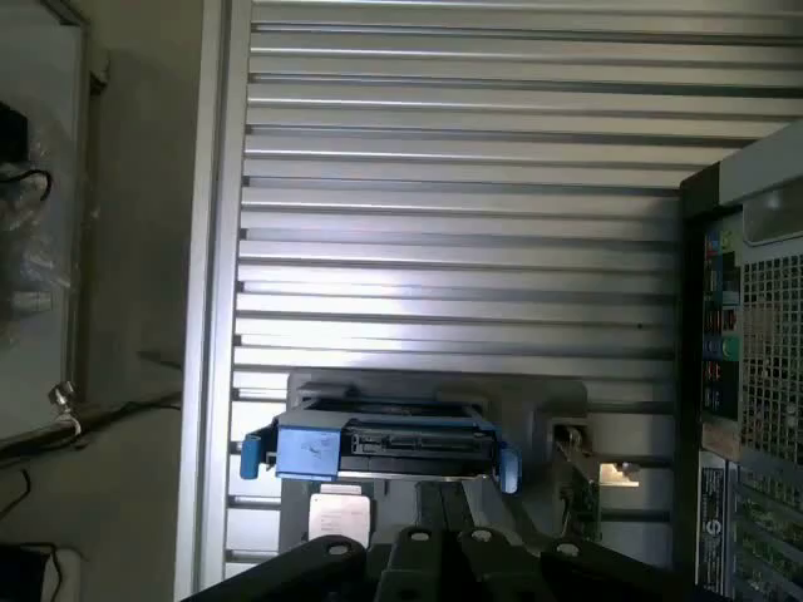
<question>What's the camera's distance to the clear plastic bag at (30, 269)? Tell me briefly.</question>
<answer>I'd estimate 105.5 cm.</answer>
